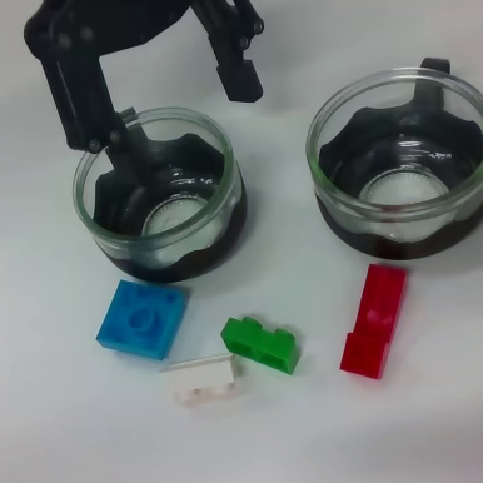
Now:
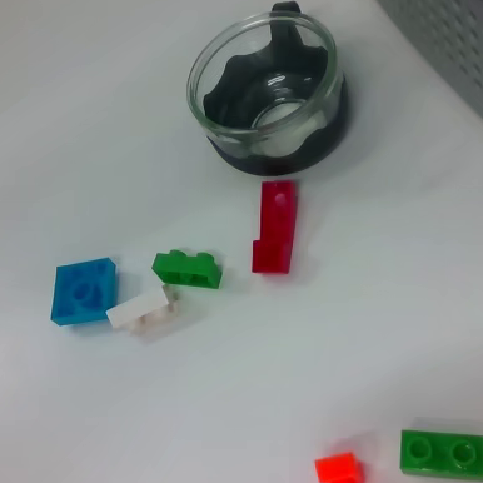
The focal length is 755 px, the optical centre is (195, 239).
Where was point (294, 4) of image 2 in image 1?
[447, 63]
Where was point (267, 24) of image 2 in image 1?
[412, 81]
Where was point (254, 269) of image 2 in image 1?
[342, 366]
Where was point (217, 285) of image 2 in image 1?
[291, 371]
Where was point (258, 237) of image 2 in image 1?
[352, 328]
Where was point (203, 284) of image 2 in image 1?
[275, 366]
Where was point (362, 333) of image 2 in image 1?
[462, 478]
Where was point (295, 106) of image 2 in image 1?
[419, 179]
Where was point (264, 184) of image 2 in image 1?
[371, 267]
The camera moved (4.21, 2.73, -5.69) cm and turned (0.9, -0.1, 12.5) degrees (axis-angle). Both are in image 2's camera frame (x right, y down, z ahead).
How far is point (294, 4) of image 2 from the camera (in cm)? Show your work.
Same point in image 1: (447, 63)
Lens distortion: small
Corrected for the turn = (447, 63) rotated by (-0.9, 0.1, -12.5) degrees = (405, 25)
Shift in x = 405 - 294 = 111 px
Pixels from centre = 405 - 195 = 210 px
Depth = (focal length · move right - pixels from centre · move ahead) / shift = (755 · 4.21 - 210 · (-5.69)) / 111 = (3178.55 - (-1194.9)) / 111 = 4373.45 / 111 = 39.4 cm
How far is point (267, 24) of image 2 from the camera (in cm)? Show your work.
Same point in image 1: (412, 81)
Lens distortion: small
Corrected for the turn = (412, 81) rotated by (-0.9, 0.1, -12.5) degrees = (375, 50)
Shift in x = 375 - 267 = 108 px
Pixels from centre = 375 - 195 = 180 px
Depth = (focal length · move right - pixels from centre · move ahead) / shift = (755 · 4.21 - 180 · (-5.69)) / 108 = (3178.55 - (-1024.2)) / 108 = 4202.75 / 108 = 38.9 cm
